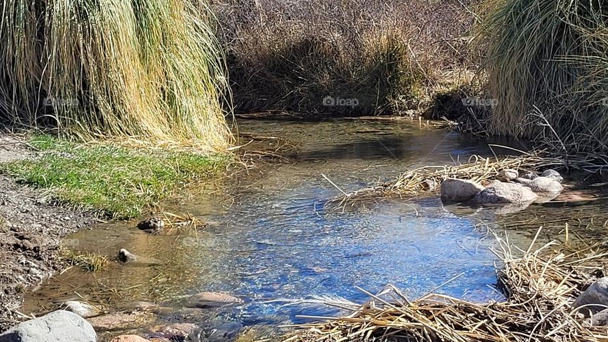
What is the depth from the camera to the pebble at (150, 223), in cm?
685.5
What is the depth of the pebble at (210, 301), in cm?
530.5
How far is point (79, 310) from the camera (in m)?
5.098
